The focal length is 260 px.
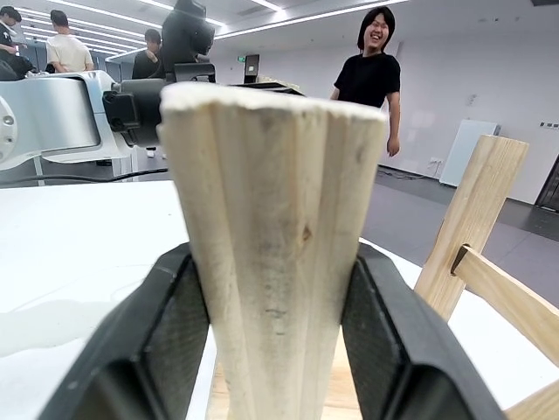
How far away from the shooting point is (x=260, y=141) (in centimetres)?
5.7

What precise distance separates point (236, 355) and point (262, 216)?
0.053 m

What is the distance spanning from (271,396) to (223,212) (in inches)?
2.96

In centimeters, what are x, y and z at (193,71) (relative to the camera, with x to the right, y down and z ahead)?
(-6.3, -11.4, 19.7)

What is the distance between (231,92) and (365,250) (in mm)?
54

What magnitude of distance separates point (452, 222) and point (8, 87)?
31.7 centimetres

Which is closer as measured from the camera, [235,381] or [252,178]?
[252,178]

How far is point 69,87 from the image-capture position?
17.9 cm

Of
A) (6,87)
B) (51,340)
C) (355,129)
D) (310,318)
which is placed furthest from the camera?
(51,340)

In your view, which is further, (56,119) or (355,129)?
(56,119)

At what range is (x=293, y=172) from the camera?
60 mm

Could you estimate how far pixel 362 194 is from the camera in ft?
0.217

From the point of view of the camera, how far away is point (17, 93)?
0.169 m

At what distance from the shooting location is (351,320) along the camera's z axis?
0.074 meters

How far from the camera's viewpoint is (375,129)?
0.060 metres

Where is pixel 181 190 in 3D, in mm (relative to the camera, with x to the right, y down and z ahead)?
(-23, -8, 62)

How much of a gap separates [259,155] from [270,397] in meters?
0.089

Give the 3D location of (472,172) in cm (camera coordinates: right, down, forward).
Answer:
(13.6, -3.7, 18.7)

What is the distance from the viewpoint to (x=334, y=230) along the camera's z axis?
0.068 meters

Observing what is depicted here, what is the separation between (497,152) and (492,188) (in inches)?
0.96

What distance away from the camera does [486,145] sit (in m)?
0.177

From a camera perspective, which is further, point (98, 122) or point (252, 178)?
point (98, 122)

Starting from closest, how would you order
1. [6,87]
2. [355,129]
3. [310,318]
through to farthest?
[355,129] < [310,318] < [6,87]
